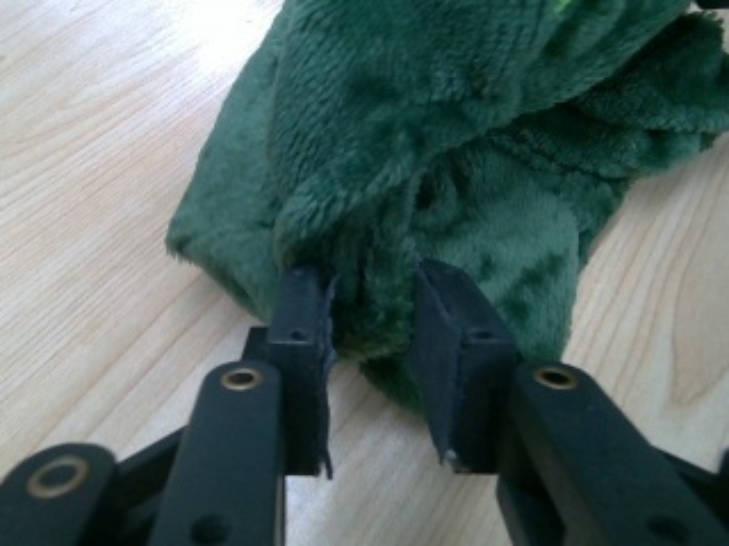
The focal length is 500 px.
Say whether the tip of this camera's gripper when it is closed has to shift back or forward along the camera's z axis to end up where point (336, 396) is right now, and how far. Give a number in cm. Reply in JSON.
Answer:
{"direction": "forward", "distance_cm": 2.5}

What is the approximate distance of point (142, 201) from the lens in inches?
6.67

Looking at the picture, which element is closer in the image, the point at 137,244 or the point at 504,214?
the point at 504,214

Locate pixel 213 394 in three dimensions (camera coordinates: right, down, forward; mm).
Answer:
(-21, 17, 66)

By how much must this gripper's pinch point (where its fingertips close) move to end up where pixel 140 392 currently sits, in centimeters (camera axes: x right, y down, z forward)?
(-6.5, 2.8, 2.6)

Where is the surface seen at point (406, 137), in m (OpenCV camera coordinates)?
(0.007, -0.024, 0.090)

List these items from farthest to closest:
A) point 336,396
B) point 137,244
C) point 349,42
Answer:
1. point 137,244
2. point 336,396
3. point 349,42

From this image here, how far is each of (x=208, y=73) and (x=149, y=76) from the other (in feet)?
0.083

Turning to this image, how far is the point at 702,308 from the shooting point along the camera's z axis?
14.9cm

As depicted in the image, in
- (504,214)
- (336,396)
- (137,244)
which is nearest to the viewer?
(504,214)

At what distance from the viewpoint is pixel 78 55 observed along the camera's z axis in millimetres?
203

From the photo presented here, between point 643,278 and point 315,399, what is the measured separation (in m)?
0.119

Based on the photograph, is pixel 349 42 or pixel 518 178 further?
pixel 518 178

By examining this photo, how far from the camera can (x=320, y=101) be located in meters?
0.092

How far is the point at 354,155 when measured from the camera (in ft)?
0.296

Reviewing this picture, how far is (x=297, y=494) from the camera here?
0.128 metres

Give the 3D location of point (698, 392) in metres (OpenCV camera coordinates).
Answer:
(0.088, 0.032, 0.138)

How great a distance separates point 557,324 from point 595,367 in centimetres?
4.7

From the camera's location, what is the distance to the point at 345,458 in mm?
132

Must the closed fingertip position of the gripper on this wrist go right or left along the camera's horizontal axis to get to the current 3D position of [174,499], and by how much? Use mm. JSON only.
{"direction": "left", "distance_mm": 19}

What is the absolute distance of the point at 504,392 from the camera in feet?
0.247

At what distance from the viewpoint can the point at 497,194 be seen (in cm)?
12.4

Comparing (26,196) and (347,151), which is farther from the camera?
(26,196)

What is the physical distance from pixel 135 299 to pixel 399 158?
0.107 metres

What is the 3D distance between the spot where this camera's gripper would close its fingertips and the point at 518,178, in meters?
0.055

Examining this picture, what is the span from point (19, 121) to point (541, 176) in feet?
0.647

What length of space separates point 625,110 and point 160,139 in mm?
154
